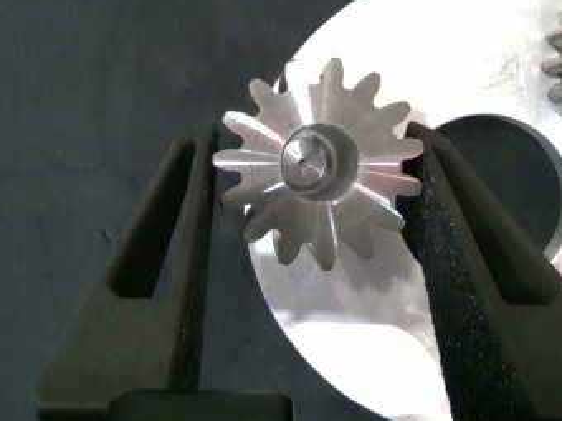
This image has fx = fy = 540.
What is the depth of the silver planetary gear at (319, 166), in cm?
10.9
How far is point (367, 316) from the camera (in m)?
0.157
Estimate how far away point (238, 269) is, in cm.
16.4
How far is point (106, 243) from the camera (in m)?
0.165
